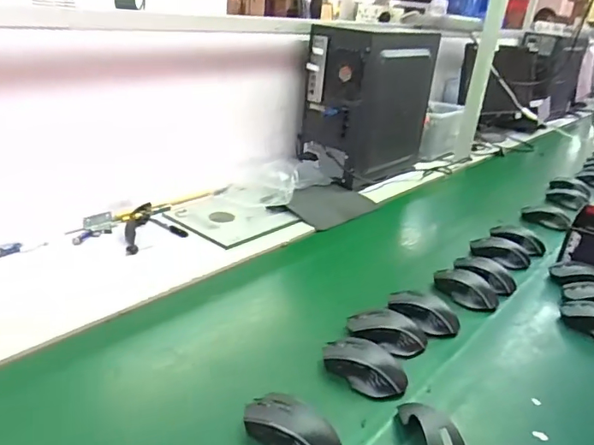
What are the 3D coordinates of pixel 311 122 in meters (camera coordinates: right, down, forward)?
(0.036, -0.257, 1.302)

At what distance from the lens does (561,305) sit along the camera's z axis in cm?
87.3

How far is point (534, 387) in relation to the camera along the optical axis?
2.262ft

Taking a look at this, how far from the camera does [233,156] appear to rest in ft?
3.991

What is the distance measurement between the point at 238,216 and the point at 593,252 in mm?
716

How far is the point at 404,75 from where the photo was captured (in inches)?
49.71

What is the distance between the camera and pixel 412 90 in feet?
4.370

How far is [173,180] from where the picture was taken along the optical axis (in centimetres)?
112.8

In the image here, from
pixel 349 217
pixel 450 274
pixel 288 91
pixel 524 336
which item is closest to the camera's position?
pixel 524 336

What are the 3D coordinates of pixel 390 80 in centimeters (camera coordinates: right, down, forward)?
(22.7, -34.3, 122.2)

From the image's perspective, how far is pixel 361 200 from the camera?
4.030 ft

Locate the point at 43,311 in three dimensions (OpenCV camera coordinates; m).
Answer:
(-0.399, 0.141, 0.793)

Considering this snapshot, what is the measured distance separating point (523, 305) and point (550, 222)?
45.6 cm

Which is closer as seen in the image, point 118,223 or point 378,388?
point 378,388

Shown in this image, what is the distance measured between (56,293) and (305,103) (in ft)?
2.509

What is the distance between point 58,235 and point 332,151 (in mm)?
659

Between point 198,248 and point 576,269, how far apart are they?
0.726m

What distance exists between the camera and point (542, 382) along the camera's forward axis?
0.696 m

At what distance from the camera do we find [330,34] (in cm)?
119.9

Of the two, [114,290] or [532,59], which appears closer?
[114,290]

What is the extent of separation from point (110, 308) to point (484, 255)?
0.698 metres

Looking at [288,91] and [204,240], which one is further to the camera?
[288,91]

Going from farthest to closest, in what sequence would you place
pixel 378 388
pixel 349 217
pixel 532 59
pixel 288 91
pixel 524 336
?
pixel 532 59
pixel 288 91
pixel 349 217
pixel 524 336
pixel 378 388
